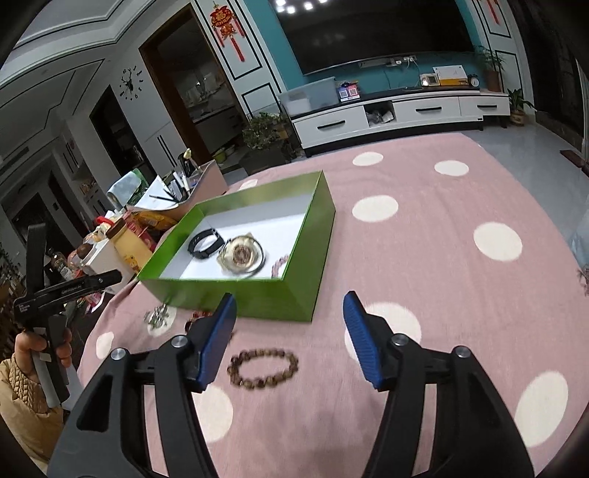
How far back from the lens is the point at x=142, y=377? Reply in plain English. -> About 59 millimetres from the camera.
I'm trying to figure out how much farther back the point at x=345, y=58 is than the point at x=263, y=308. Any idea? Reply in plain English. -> Roughly 1206 millimetres farther from the camera.
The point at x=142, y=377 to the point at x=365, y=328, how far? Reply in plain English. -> About 91 millimetres.
